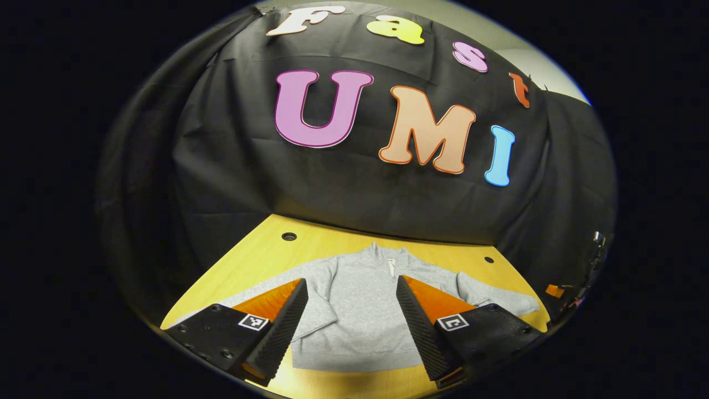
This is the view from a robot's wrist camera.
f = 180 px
Point column 366, row 75 — depth?
Approximately 39.8 cm

How much greater is the camera distance to point column 466, row 228 than to point column 488, row 168?
Approximately 10.0 cm

Is point column 241, row 276 in excess of 20 cm from the lens?
Yes

